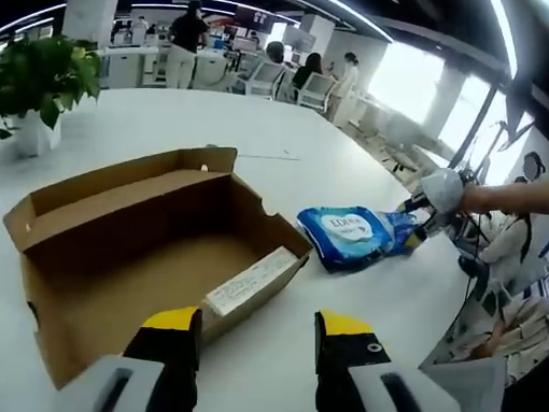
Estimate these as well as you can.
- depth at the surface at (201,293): 253 millimeters
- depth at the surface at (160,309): 218 millimeters
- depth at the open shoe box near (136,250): 247 millimeters
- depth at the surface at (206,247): 305 millimeters
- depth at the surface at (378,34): 3474 millimeters
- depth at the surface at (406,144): 2593 millimeters
